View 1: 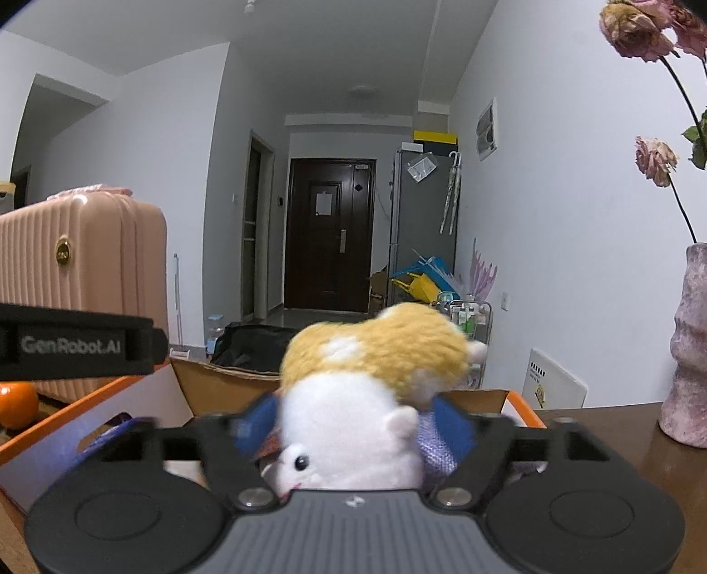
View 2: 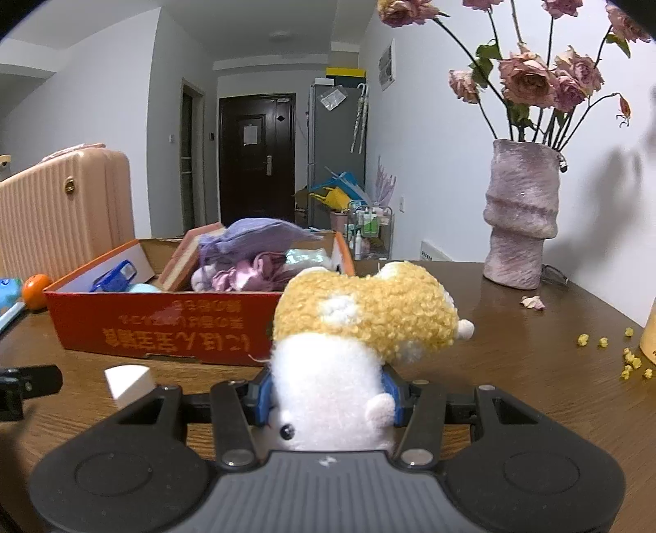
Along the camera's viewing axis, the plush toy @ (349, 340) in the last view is 12.5 cm out.
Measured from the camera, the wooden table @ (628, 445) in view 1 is 25.2 cm away.
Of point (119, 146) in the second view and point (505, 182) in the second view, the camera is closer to point (505, 182) in the second view.
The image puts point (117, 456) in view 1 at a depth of 6.1 cm.
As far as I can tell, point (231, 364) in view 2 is 25.1 cm from the camera.
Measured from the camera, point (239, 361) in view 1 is 110.2 cm away.
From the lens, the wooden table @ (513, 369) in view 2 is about 24.7 cm away.
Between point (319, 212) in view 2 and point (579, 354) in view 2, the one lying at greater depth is point (319, 212) in view 2.
